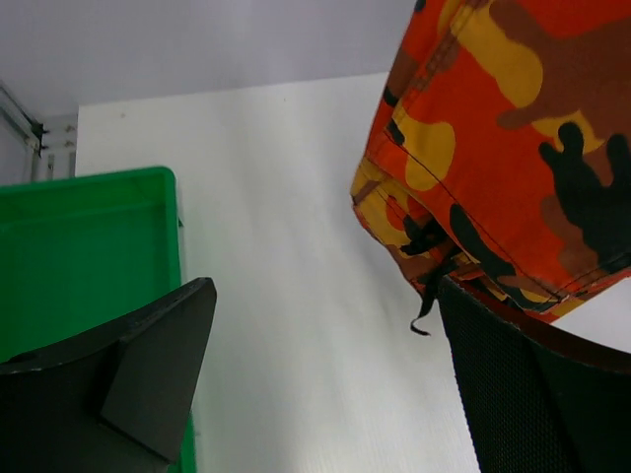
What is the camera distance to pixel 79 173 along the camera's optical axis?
1.749 ft

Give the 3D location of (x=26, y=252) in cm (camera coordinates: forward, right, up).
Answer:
(47.4, -36.7, -2.0)

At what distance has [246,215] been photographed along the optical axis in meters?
0.520

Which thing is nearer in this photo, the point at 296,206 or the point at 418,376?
the point at 418,376

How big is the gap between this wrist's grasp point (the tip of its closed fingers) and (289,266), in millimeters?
346

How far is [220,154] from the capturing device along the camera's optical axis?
560 mm

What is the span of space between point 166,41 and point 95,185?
0.219m

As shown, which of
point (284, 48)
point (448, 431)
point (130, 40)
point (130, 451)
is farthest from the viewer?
point (284, 48)

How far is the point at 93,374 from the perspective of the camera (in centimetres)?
7.5

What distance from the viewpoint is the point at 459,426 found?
424 mm

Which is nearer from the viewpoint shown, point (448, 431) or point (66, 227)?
point (448, 431)

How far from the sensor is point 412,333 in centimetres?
46.6

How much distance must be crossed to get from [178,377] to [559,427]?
3.86 inches

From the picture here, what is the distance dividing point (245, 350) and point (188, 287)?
1.100 ft

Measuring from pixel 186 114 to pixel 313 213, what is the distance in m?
0.256

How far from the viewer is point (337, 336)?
459 millimetres

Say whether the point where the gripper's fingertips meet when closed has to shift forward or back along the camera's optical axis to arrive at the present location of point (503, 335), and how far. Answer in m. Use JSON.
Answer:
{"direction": "back", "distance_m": 0.055}

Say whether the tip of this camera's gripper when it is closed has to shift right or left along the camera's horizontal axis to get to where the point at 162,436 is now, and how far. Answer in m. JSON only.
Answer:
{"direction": "left", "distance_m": 0.044}

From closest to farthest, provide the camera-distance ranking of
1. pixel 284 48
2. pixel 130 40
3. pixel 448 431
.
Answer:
pixel 448 431
pixel 130 40
pixel 284 48

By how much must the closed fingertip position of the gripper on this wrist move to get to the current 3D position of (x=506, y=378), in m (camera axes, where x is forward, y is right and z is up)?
(-0.056, 0.044, -0.016)

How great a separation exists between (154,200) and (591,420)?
20.75 inches

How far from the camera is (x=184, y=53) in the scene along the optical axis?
54.1 cm

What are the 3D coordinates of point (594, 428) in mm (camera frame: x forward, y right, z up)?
(62, 45, -31)

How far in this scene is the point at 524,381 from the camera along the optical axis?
85 millimetres

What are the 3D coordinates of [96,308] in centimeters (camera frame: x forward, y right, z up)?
(45.2, -26.6, -8.5)

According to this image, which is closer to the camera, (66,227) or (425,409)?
(425,409)
